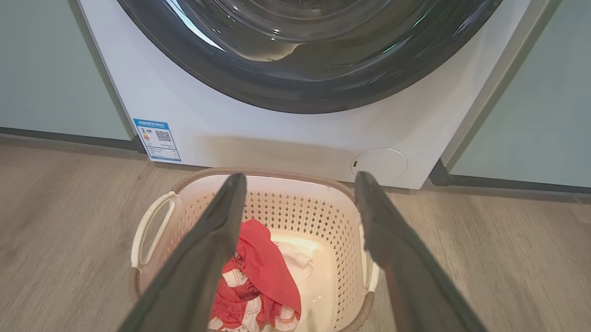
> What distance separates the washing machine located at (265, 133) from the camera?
Somewhere near 51.7 cm.
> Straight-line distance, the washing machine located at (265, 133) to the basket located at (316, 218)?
roughly 17.9 cm
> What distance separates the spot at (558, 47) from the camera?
About 33.9 cm from the camera.
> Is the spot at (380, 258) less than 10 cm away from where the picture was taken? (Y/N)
Y.
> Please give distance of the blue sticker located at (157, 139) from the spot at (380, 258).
Roughly 57.2 cm in a straight line.
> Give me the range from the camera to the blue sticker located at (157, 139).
Looks like 56.3 cm.
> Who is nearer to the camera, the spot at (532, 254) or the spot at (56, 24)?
The spot at (56, 24) is in front.
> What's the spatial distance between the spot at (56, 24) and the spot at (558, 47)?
Close to 71.9 cm.
